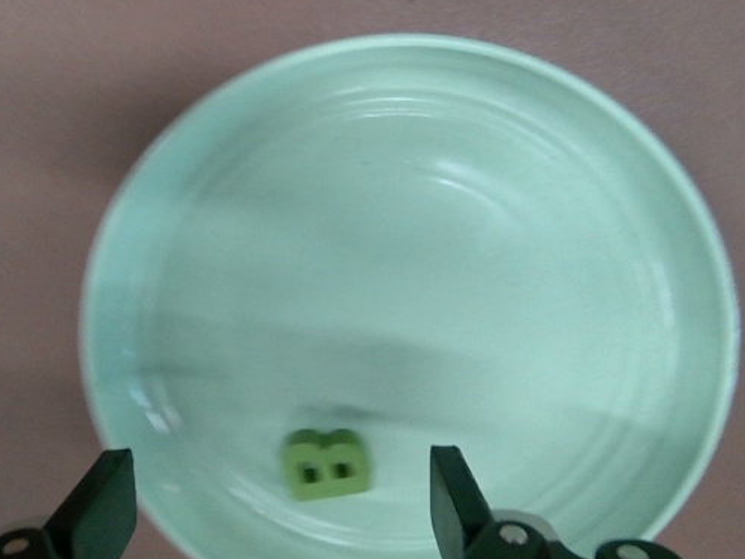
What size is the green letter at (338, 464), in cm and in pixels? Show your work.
Physical size ≈ 3.1 cm
Opposite edges: (282, 464), (369, 464)
Apparent size = 369 − 282 = 87 px
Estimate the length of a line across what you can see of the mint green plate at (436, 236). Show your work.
Physical size ≈ 19.6 cm
Opposite edges: (91, 405), (716, 226)
Apparent size = √((716 − 91)² + (405 − 226)²) = 650 px
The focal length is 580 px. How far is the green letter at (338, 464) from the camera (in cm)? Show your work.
Distance from the camera = focal length × physical size / apparent size = 580 × 3.1 / 87 = 20.7 cm
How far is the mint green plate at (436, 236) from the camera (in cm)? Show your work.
Distance from the camera = focal length × physical size / apparent size = 580 × 19.6 / 650 = 17.5 cm
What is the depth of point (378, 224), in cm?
19.0
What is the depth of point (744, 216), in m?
0.181
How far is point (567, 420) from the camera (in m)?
0.197
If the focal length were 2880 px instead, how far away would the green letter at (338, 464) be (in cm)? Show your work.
Distance from the camera = focal length × physical size / apparent size = 2880 × 3.1 / 87 = 102.6 cm
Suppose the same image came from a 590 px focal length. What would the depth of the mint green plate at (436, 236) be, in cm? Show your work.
Distance from the camera = focal length × physical size / apparent size = 590 × 19.6 / 650 = 17.8 cm
